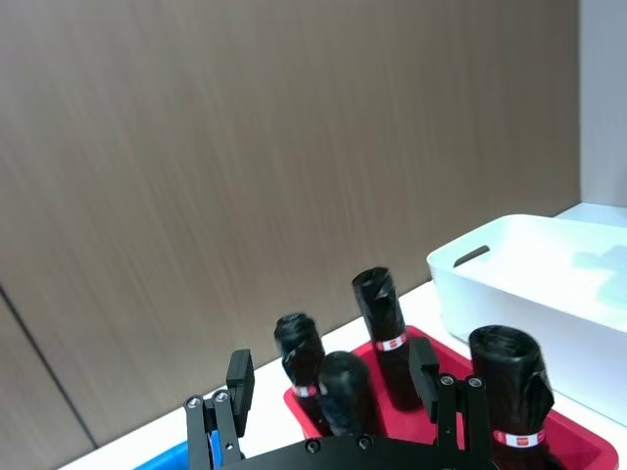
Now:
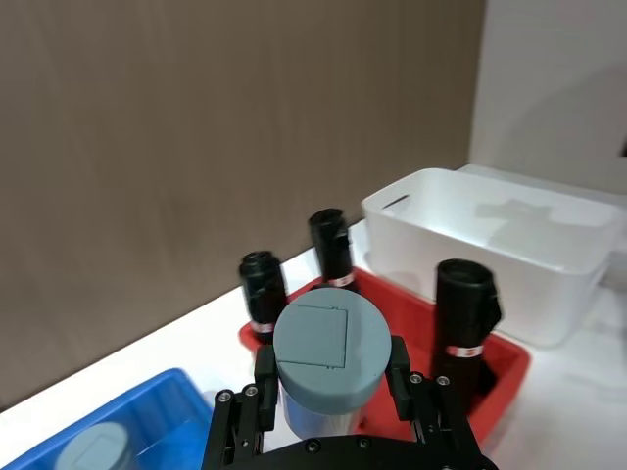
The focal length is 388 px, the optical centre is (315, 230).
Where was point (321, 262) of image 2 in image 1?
[368, 324]
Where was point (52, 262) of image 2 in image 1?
[137, 319]
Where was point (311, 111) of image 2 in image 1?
[373, 167]
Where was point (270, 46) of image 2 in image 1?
[325, 113]
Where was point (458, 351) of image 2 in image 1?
[507, 438]
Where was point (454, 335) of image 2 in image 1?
[498, 418]
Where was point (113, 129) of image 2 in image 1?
[184, 204]
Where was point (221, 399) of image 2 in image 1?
on the gripper
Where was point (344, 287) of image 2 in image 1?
[394, 351]
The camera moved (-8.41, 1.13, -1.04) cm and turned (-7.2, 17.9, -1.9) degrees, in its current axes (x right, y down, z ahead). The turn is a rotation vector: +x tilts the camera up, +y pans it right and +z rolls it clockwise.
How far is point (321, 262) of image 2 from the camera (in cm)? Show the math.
In image 1: (368, 324)
Lens distortion: small
Without the rotation = (368, 324) rotated by (7.2, -17.9, 1.9) degrees = (243, 273)
Disparity in x = 243 − 321 = -78 px
Pixels from centre = 243 − 315 = -72 px
Depth = (focal length × move right − pixels from centre × move ahead) / disparity = (388 × (-8.41) − (-72) × (-1.04)) / (-78) = (-3263.08 − 74.88) / (-78) = -3337.96 / (-78) = 42.8 cm
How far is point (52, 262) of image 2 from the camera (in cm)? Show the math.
In image 1: (137, 319)
Lens distortion: small
Without the rotation = (137, 319) rotated by (7.2, -17.9, 1.9) degrees = (-37, 274)
Disparity in x = -37 − 52 = -89 px
Pixels from centre = -37 − 315 = -352 px
Depth = (focal length × move right − pixels from centre × move ahead) / disparity = (388 × (-8.41) − (-352) × (-1.04)) / (-89) = (-3263.08 − 366.08) / (-89) = -3629.16 / (-89) = 40.8 cm
